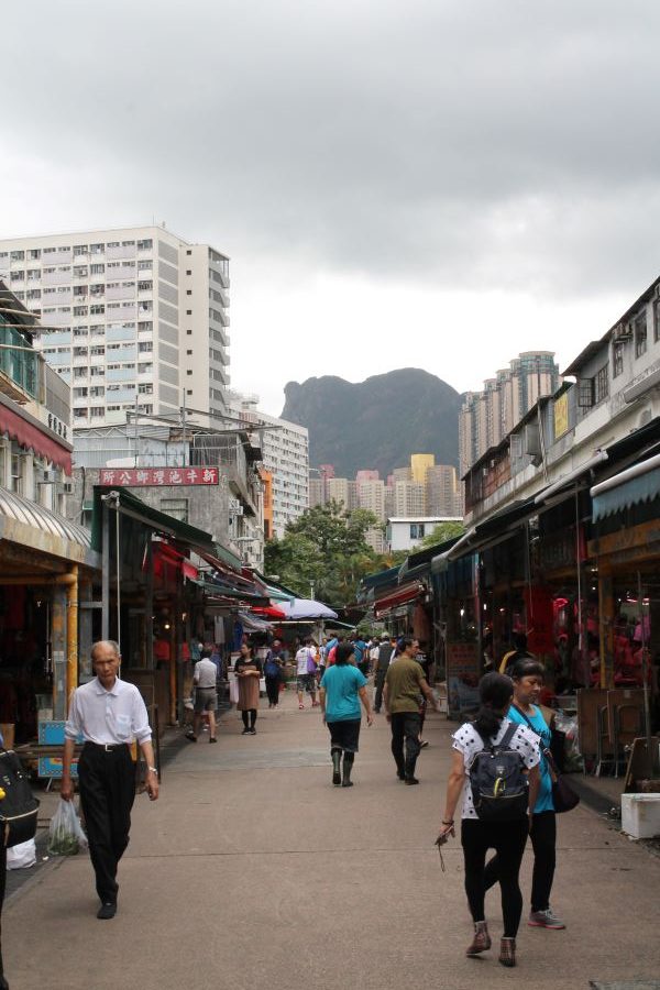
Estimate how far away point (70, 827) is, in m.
8.73
